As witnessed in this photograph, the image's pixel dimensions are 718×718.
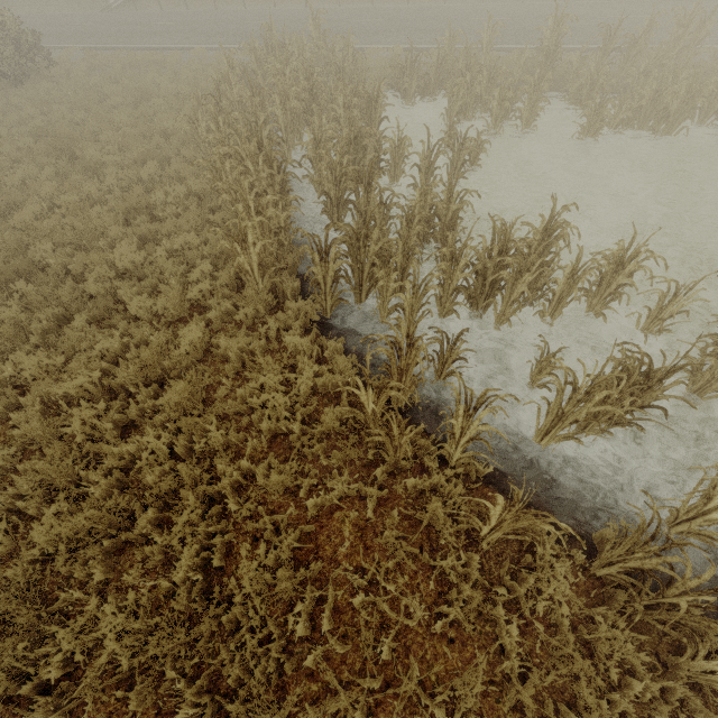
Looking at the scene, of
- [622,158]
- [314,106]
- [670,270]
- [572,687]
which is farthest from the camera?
[622,158]

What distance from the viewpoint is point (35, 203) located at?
30.4ft

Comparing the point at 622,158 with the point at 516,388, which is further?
the point at 622,158

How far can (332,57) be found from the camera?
12.5m

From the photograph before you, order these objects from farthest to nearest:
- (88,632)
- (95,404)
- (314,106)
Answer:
1. (314,106)
2. (95,404)
3. (88,632)

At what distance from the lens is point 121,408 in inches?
229

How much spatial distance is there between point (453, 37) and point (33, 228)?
14047 millimetres

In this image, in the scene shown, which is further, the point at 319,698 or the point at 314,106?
the point at 314,106

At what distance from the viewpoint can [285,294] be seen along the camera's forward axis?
6.95 metres

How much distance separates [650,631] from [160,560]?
5.54 meters

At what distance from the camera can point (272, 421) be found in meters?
5.52

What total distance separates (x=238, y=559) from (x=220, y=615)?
59 cm

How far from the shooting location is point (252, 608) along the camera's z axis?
4.11m

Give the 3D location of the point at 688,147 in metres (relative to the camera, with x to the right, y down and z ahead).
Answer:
(9.86, -6.33, 10.75)

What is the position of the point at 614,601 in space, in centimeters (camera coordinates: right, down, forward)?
(273, 259, 383)

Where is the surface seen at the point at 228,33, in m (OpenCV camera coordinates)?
(-6.56, -16.37, 18.03)

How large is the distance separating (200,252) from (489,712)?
8.55 meters

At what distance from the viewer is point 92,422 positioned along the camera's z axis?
208 inches

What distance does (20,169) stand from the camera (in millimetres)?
9969

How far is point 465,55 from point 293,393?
13814 millimetres

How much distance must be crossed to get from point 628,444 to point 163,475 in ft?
21.8

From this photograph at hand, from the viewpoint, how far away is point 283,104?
31.3 feet

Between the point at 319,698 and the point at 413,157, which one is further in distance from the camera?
the point at 413,157
